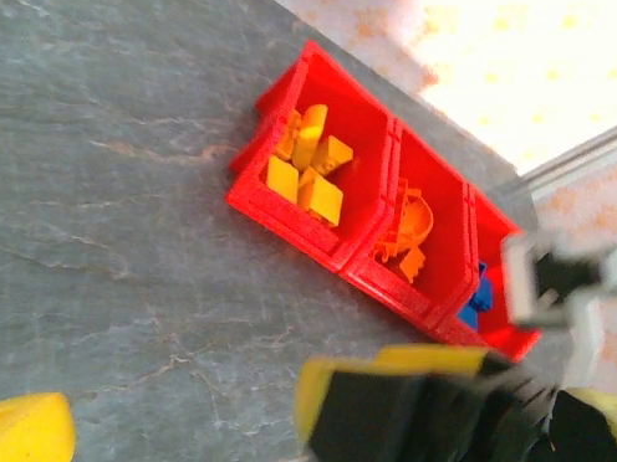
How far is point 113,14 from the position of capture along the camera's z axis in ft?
1.37

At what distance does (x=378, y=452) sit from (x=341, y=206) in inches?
12.26

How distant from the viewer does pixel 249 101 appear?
1.602 ft

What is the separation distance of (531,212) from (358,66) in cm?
43.4

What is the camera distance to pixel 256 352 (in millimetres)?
372

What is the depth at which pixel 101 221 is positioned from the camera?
0.33 meters

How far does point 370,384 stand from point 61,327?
0.20 metres

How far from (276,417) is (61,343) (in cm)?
16.0

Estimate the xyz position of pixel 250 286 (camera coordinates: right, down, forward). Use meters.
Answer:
(-0.047, 0.045, 0.394)

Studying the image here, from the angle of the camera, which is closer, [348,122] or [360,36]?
[348,122]

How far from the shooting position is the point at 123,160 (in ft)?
1.20

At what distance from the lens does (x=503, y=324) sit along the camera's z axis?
549 mm

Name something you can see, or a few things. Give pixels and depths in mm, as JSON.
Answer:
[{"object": "tray", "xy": [282, 214], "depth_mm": 396}]

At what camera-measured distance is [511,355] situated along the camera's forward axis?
1.700ft

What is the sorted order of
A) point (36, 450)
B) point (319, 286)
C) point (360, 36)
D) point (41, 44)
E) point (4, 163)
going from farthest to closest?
point (360, 36), point (319, 286), point (41, 44), point (4, 163), point (36, 450)

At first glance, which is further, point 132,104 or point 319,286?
point 319,286

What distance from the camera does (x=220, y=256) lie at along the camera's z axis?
0.39 metres

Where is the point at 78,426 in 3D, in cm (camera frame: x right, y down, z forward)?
(-13.0, 11.1, 27.3)
